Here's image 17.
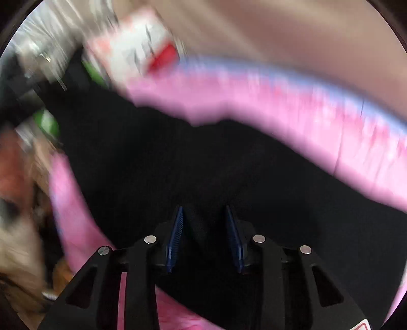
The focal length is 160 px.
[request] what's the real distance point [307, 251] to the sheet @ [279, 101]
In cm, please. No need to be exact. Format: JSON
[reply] {"answer_cm": 32}
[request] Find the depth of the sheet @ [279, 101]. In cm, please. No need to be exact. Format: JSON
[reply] {"answer_cm": 29}
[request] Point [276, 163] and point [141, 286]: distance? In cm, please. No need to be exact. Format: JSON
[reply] {"answer_cm": 17}
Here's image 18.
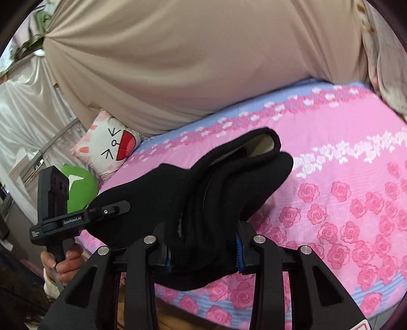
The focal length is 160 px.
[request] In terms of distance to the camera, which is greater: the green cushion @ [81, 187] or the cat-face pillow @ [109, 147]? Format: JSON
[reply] {"answer": "cat-face pillow"}
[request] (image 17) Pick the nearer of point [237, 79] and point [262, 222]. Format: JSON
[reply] {"answer": "point [262, 222]"}
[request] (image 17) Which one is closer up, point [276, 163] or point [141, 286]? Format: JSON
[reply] {"answer": "point [141, 286]"}
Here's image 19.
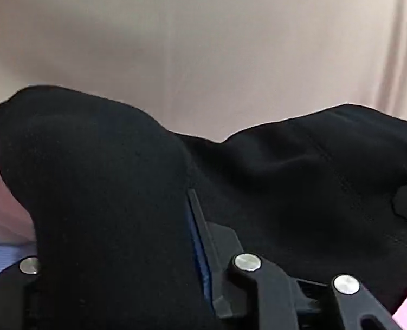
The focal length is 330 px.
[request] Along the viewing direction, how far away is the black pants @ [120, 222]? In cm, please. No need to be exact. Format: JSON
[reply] {"answer_cm": 9}
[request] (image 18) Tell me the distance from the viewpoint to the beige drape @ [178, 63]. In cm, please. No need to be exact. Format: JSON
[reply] {"answer_cm": 45}
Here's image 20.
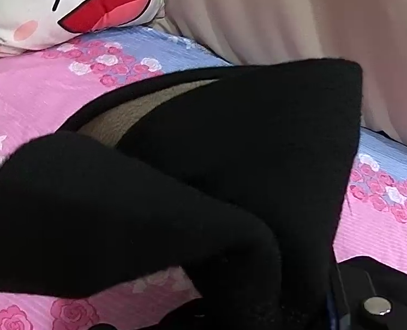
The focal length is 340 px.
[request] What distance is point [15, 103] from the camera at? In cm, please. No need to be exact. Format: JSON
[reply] {"answer_cm": 38}
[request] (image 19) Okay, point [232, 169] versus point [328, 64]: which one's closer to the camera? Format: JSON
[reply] {"answer": "point [232, 169]"}
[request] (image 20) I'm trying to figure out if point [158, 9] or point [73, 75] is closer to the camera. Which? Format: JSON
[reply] {"answer": "point [73, 75]"}
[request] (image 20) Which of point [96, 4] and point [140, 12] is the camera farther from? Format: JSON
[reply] {"answer": "point [140, 12]"}
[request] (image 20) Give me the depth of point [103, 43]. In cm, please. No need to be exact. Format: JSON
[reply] {"answer_cm": 55}
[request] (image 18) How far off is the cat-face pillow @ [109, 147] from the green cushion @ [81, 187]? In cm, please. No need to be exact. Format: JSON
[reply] {"answer_cm": 29}
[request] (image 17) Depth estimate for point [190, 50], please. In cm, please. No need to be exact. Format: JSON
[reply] {"answer_cm": 52}
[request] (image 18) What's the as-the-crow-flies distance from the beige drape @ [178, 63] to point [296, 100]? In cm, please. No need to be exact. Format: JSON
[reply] {"answer_cm": 42}
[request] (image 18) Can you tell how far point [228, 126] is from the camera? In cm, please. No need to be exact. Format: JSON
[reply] {"answer_cm": 53}
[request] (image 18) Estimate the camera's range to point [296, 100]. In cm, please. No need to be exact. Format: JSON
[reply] {"answer_cm": 42}
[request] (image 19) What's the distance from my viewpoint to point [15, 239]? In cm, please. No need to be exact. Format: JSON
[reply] {"answer_cm": 43}
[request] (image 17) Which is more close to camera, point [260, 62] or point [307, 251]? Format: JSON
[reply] {"answer": "point [307, 251]"}
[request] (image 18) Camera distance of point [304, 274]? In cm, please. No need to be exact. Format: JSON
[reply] {"answer_cm": 5}
